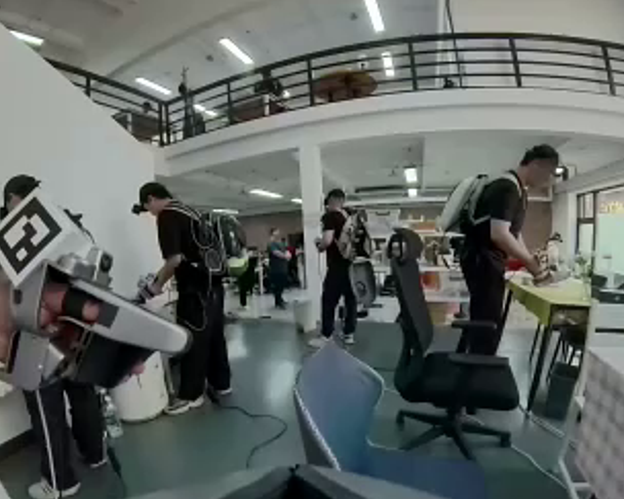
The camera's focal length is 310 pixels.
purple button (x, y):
can't see any purple button
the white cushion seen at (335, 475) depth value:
not visible
